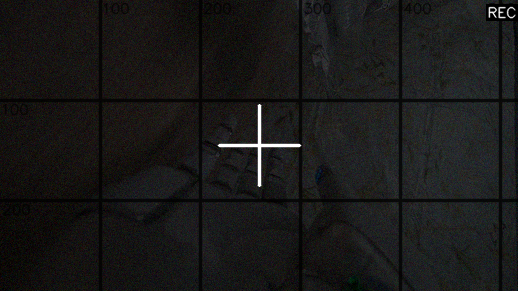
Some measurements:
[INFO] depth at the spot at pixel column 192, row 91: 194 millimeters
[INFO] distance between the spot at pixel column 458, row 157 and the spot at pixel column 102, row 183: 801 millimeters
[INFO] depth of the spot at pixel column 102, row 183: 129 millimeters
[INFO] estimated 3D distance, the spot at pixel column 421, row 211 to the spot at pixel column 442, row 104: 329 millimeters
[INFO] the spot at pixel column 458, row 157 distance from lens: 531 millimeters
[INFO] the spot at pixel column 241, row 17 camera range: 238 millimeters
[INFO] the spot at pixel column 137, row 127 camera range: 140 millimeters
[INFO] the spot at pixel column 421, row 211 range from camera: 481 millimeters
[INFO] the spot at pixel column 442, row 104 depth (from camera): 564 millimeters
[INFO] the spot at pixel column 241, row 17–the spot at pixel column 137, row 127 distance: 190 millimeters
